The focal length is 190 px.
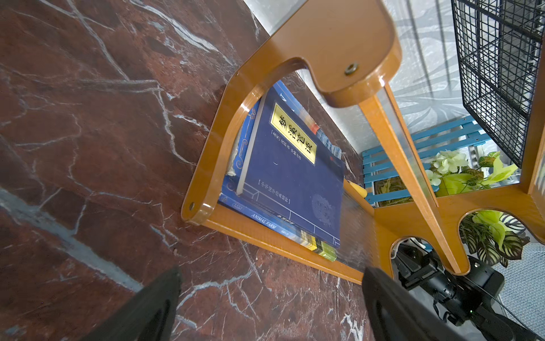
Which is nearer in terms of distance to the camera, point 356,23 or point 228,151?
point 356,23

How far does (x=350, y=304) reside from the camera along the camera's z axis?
338 millimetres

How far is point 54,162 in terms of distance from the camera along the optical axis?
0.387 ft

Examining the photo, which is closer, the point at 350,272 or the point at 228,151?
the point at 228,151

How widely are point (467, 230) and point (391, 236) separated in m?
0.241

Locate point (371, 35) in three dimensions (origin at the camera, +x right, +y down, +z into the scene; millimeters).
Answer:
(48, -59, 90)

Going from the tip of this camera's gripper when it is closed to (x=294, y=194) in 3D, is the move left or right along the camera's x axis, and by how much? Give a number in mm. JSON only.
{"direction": "right", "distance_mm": 27}

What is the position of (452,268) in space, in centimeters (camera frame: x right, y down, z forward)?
(34.1, 17.3, 35.9)

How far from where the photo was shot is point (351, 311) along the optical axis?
334 millimetres

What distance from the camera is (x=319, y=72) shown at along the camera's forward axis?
105 millimetres

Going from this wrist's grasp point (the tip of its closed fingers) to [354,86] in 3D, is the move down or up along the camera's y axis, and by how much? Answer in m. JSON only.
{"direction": "up", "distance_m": 0.086}

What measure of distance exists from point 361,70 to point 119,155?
0.169 m

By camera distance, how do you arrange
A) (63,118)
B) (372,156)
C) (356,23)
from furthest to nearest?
(372,156), (63,118), (356,23)

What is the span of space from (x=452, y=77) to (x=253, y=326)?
0.632m

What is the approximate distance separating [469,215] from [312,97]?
1.658 feet

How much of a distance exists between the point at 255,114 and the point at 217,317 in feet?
0.583

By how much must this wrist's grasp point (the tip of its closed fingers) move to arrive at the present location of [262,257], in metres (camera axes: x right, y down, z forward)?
(-0.011, 0.044, 0.124)

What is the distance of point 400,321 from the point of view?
68 millimetres

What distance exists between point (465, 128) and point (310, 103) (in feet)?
1.408

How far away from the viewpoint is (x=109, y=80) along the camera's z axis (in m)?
0.152

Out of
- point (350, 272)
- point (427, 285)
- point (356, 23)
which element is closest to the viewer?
point (356, 23)

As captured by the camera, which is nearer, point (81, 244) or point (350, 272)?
point (81, 244)

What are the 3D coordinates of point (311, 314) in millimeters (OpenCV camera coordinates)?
(54, 182, 256)

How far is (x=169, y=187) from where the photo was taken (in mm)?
165

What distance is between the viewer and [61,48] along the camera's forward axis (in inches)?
5.34

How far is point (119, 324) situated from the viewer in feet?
0.201

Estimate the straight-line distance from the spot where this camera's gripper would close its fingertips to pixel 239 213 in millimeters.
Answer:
90
